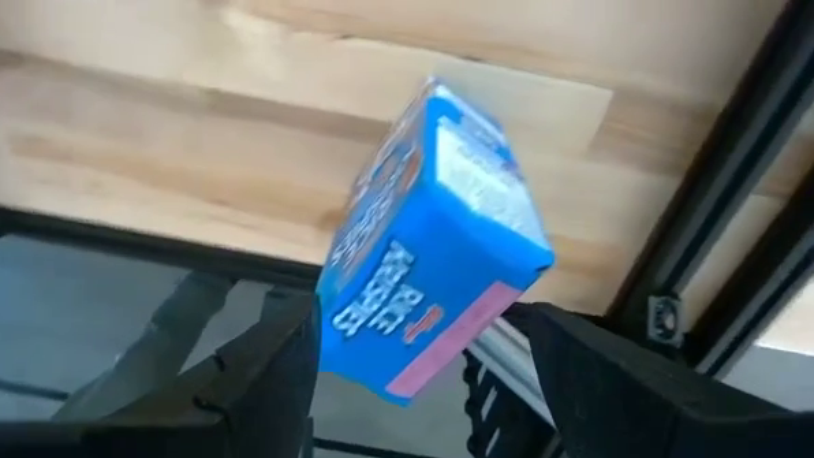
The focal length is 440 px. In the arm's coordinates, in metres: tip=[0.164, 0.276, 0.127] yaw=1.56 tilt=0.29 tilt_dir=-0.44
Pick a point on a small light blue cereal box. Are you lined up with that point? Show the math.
Small light blue cereal box: at (434, 239)
Spot straight below the gripper: (430, 294)
Offset right in the image ≈ 0.000 m
Offset up in the image ≈ 0.016 m
Image right, in the arm's axes = (cos(yaw), sin(yaw)) = (cos(1.56), sin(1.56)) = (0.011, 1.000)
Image up, in the arm's axes = (-sin(yaw), cos(yaw)) = (-1.000, 0.011)
Move = offset right × image right + offset up × image up = 0.000 × (0.011, 1.000) + 0.016 × (-1.000, 0.011) = (-0.016, 0.000) m
New position = tip + move = (0.164, 0.276) + (-0.016, 0.000) = (0.148, 0.276) m
Length of the move = √((-0.016)² + 0.000²) = 0.016 m
Lined up (within 0.02 m)? 0.016 < 0.02, so yes
